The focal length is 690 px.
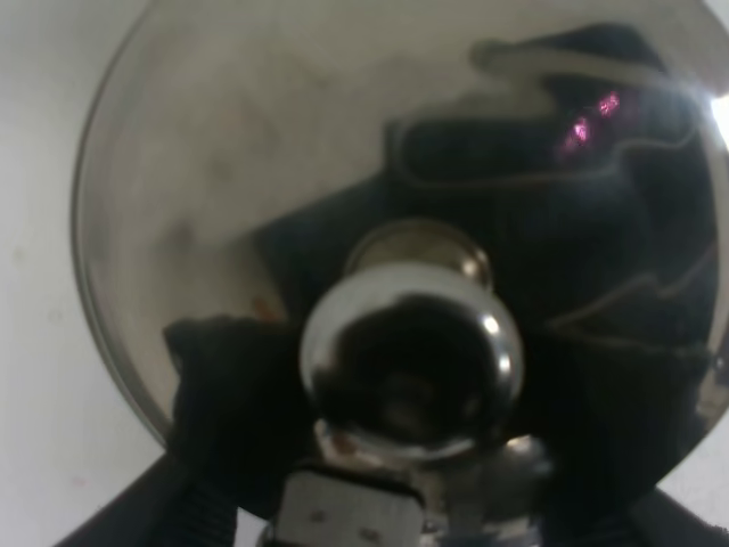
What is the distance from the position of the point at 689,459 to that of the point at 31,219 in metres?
0.175

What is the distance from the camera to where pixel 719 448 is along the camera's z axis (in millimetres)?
178

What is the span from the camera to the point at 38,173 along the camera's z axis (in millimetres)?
167

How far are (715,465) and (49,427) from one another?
173 mm

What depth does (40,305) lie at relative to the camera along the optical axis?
175 millimetres

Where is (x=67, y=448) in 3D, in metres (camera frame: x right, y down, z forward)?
(-0.079, 0.047, 0.186)

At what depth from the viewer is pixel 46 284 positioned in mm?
174

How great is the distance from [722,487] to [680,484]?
11mm

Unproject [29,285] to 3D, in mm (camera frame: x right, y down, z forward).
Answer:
(-83, 4, 174)

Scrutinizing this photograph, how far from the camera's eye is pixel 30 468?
0.188 m

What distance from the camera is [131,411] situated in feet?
0.598

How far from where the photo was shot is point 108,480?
188mm

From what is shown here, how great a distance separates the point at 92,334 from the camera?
177mm

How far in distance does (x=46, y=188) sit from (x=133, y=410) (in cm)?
6.0
